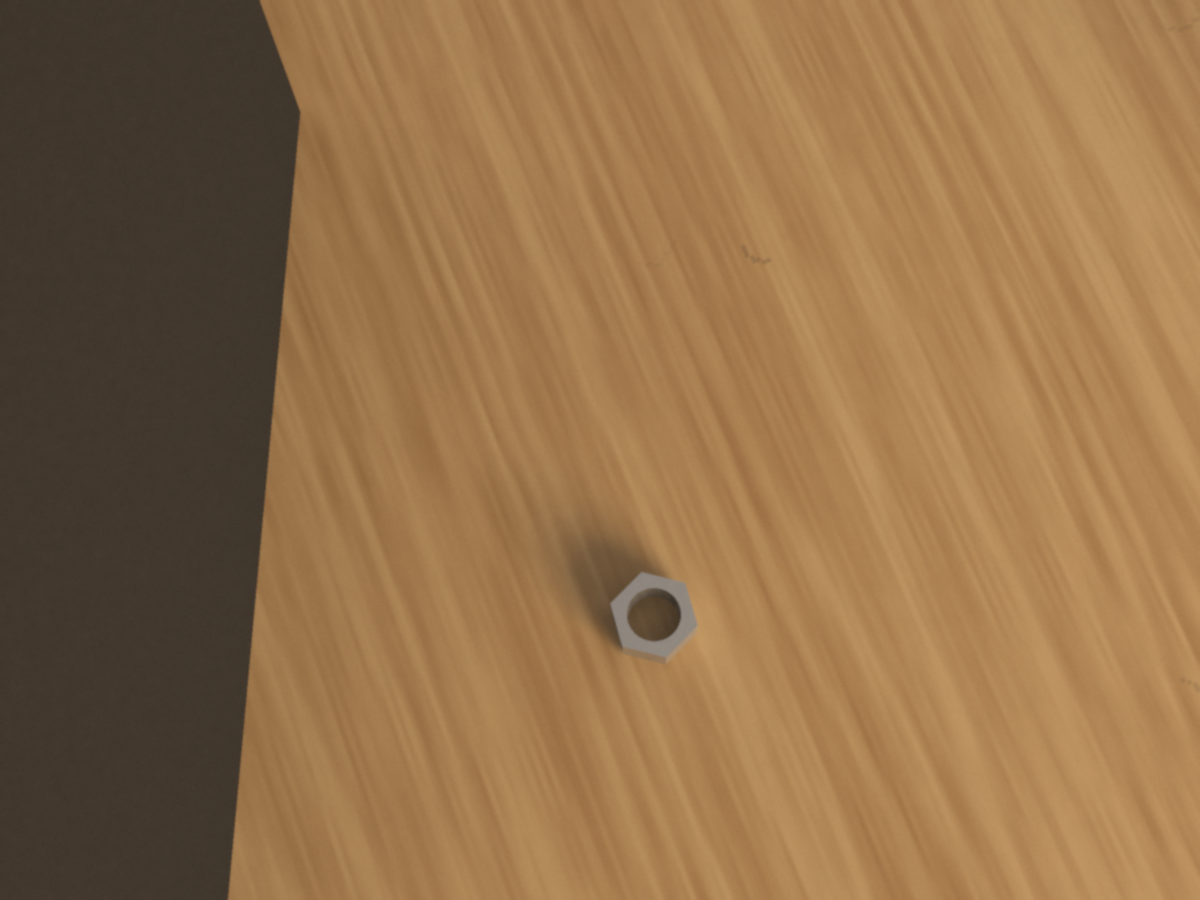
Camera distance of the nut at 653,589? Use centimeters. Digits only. 32.6
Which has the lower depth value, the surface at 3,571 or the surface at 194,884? surface at 3,571
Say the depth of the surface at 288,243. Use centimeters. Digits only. 35.1
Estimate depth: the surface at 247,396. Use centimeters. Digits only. 32.0
